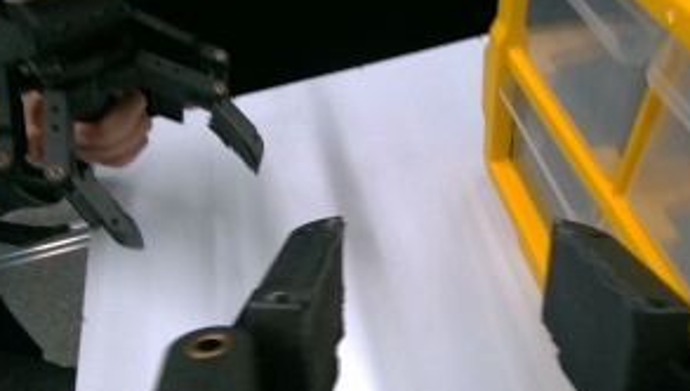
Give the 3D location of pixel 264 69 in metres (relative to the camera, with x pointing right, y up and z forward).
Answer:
(-0.184, 0.295, 1.242)

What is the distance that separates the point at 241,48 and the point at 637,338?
47.31 inches

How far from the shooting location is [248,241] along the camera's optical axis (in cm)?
39.1

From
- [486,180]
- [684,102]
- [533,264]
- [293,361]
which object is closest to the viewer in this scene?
[293,361]

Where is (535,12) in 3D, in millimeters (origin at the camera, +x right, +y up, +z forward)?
(102, 98, 270)

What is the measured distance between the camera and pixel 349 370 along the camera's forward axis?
31.6 cm

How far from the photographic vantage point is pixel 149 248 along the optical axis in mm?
398

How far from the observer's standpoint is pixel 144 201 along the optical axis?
0.43 m

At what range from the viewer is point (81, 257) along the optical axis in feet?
3.96

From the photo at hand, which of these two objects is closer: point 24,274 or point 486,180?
point 486,180

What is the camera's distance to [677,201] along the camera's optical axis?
18.3 cm

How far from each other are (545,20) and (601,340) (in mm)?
228

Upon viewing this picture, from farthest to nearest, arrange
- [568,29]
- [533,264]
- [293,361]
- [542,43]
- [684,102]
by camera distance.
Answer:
[533,264] > [542,43] > [568,29] > [684,102] > [293,361]

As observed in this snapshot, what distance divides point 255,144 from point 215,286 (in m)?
0.13

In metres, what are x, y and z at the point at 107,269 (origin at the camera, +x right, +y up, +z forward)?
(-0.173, -0.055, 0.390)

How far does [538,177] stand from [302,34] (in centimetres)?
96.5

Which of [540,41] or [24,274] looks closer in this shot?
[540,41]

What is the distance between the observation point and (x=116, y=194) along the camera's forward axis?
0.44 m

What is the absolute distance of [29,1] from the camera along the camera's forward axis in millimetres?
241

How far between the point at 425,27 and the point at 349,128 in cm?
90.0

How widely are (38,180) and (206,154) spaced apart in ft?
0.68

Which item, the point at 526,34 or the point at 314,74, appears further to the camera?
the point at 314,74

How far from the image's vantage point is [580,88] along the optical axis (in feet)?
0.78
